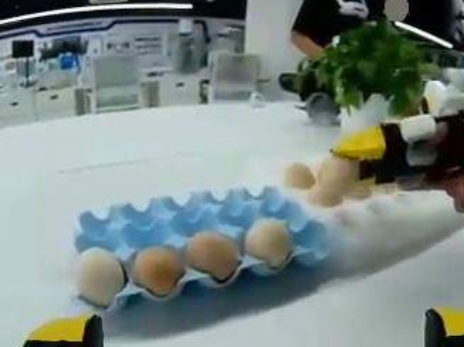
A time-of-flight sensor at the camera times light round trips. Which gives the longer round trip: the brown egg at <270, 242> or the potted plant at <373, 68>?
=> the potted plant
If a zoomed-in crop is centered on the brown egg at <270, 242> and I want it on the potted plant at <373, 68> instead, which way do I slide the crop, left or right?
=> right
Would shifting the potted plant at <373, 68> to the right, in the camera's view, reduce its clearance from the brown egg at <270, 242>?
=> no
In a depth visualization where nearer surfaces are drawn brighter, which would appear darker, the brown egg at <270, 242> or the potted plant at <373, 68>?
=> the potted plant
